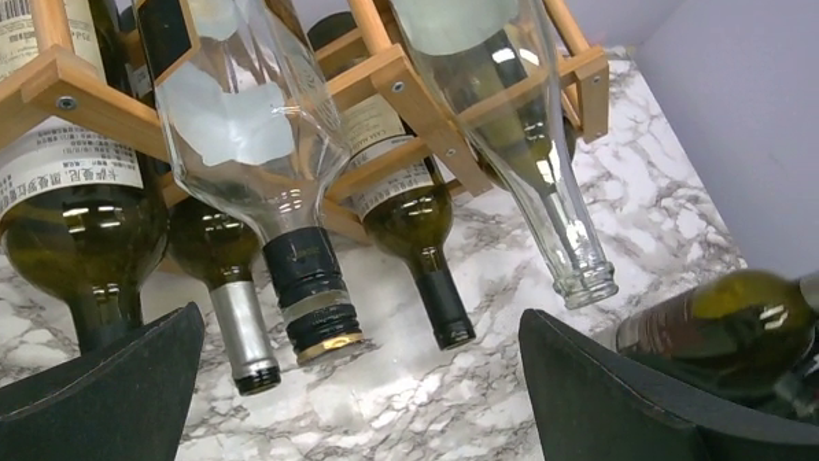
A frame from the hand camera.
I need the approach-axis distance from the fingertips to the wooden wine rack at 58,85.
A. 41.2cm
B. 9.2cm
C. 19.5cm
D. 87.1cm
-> B. 9.2cm
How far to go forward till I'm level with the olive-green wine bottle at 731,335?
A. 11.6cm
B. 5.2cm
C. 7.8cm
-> A. 11.6cm
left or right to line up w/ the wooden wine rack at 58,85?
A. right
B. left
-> B. left
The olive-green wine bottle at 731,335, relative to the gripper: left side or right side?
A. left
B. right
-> B. right
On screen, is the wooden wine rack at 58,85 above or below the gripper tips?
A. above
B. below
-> A. above
